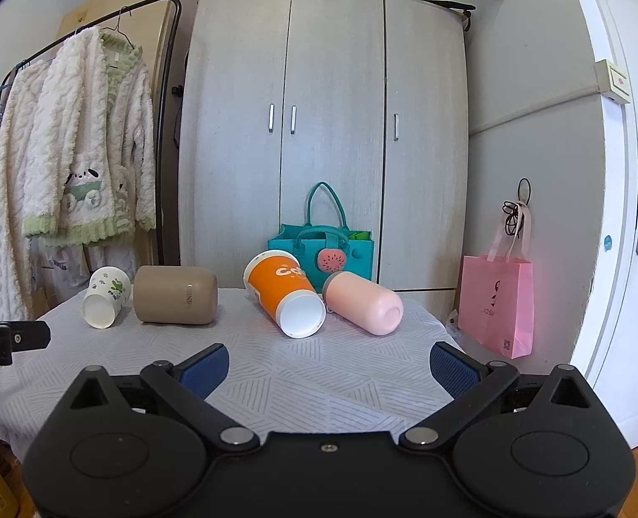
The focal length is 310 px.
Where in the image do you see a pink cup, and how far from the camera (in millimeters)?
(364, 304), 381 millimeters

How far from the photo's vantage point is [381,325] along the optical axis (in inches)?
14.58

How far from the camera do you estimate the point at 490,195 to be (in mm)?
978

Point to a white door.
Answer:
(628, 304)

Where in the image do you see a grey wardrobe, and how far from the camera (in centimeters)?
(324,130), 98.6 centimeters

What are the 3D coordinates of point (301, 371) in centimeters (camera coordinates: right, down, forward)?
(-1.7, 11.1, 29.7)

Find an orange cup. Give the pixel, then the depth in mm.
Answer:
(285, 293), 365 mm

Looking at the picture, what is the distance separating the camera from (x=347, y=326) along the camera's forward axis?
1.347ft

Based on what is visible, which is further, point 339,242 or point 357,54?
point 357,54

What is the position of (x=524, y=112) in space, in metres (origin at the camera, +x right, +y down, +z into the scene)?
(0.620, -0.459, 0.722)

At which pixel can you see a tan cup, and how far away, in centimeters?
(178, 295), 35.0 centimeters

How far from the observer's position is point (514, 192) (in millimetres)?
823

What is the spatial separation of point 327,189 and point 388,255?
0.321m

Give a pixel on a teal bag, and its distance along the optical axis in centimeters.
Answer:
[324,251], 84.4 centimeters

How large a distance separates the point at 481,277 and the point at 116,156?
116.3 cm

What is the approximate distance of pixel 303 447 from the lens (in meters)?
0.052

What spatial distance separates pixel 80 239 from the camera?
2.086ft

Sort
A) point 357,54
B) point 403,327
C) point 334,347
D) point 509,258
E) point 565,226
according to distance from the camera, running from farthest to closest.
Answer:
point 357,54, point 509,258, point 565,226, point 403,327, point 334,347

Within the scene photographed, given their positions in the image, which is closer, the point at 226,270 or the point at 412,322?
the point at 412,322

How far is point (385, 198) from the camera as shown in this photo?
41.67 inches

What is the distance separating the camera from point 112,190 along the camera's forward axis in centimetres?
73.7

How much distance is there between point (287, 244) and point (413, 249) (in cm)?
50.5

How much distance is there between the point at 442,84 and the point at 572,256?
79.6 cm
